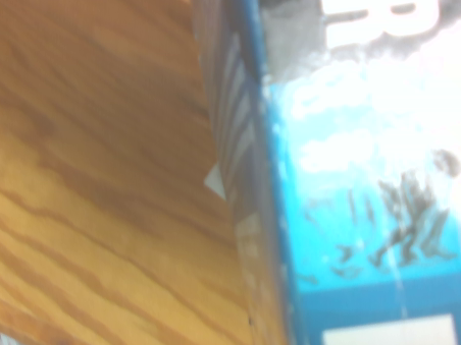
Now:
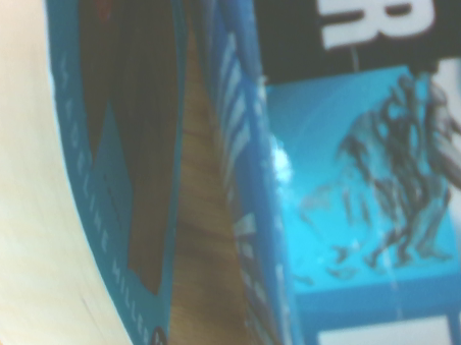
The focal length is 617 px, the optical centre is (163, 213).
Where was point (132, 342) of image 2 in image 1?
out of view
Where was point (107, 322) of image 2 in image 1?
out of view
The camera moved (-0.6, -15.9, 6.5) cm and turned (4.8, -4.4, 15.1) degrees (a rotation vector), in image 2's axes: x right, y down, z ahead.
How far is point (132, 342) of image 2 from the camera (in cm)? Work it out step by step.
Same point in image 1: out of view, so can't triangulate
Depth ~ 15.6 cm
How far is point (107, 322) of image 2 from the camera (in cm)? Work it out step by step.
Same point in image 1: out of view, so can't triangulate
Depth ~ 14.9 cm
